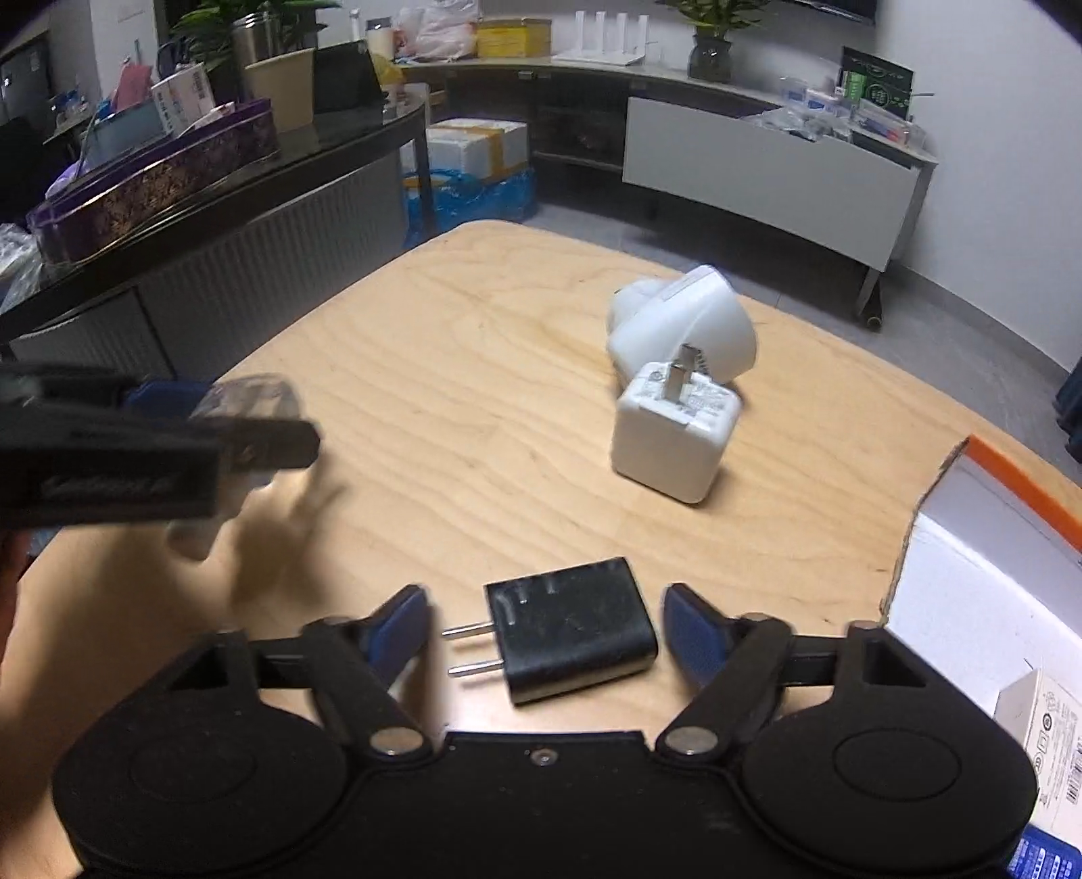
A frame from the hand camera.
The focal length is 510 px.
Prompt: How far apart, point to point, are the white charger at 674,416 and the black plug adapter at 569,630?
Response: approx. 0.075 meters

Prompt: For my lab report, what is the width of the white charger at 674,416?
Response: approx. 0.038 meters

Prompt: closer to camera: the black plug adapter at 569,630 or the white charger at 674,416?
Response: the black plug adapter

